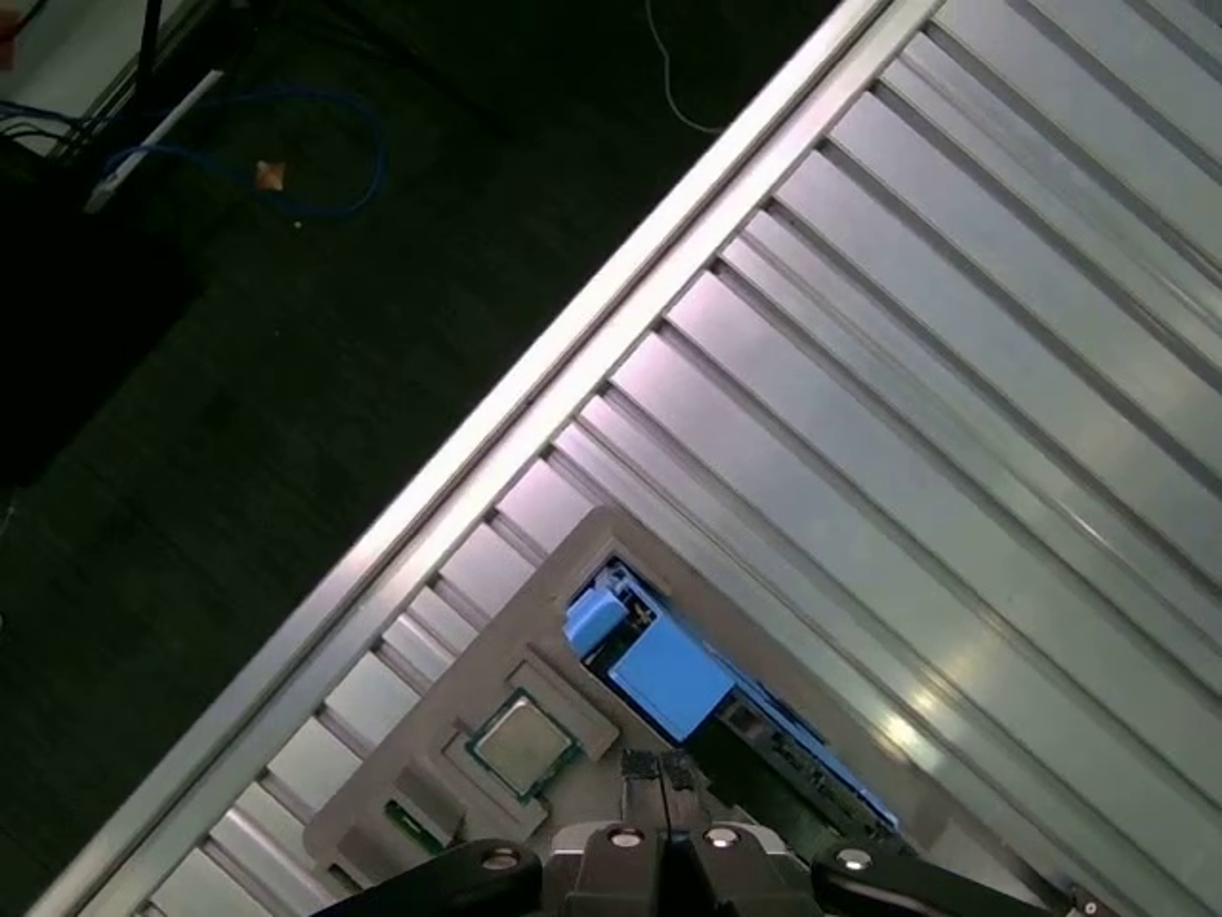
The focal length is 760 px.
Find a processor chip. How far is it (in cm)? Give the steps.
Pixel: (524, 746)
Endpoints: (493, 719), (552, 774)
Span in pixels = sqrt((552 - 493)^2 + (774 - 719)^2) = 81 px
Real span ≈ 3.5 cm
Depth = focal length * real span / span in pixels = 760 * 3.5 / 81 = 32.8 cm
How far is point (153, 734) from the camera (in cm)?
114.0
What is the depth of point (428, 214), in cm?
119.2
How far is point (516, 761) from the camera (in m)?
0.326
